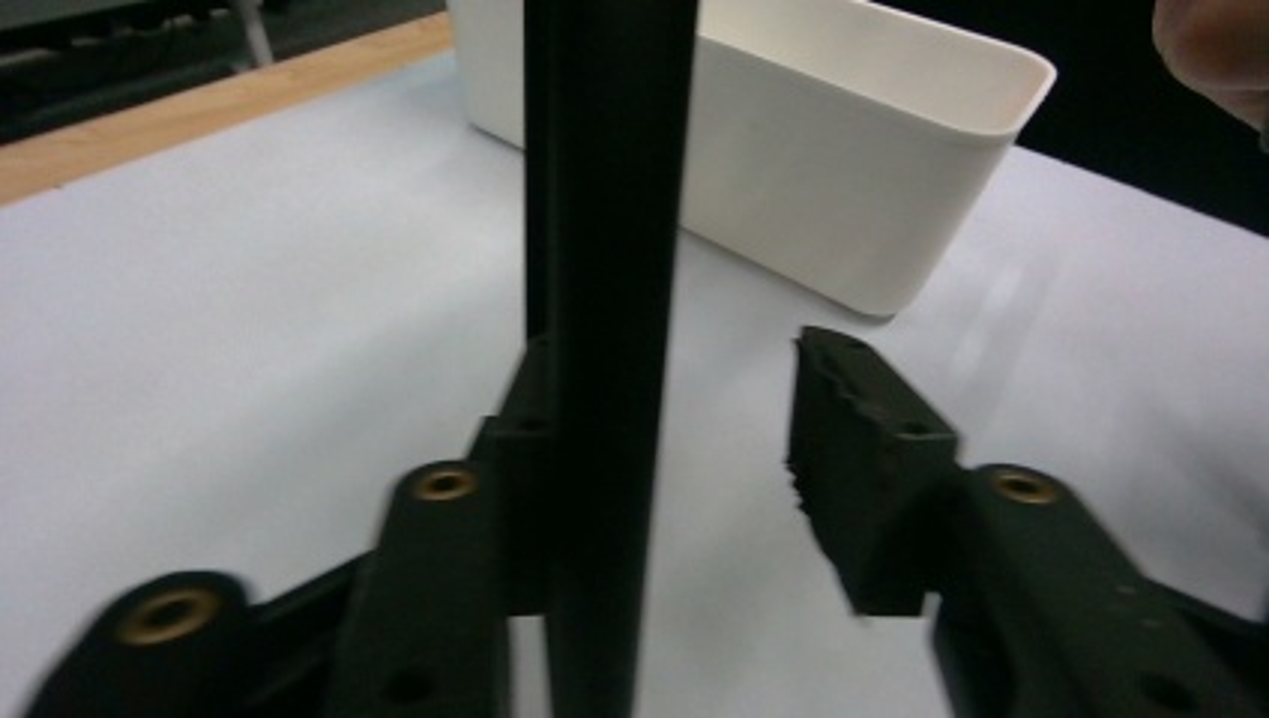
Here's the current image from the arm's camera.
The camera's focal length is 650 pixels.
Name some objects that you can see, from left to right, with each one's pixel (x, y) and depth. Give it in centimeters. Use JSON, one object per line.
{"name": "black rectangular bar", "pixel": [612, 82], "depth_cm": 5.9}
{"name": "white plastic bin", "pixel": [839, 148], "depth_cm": 24.3}

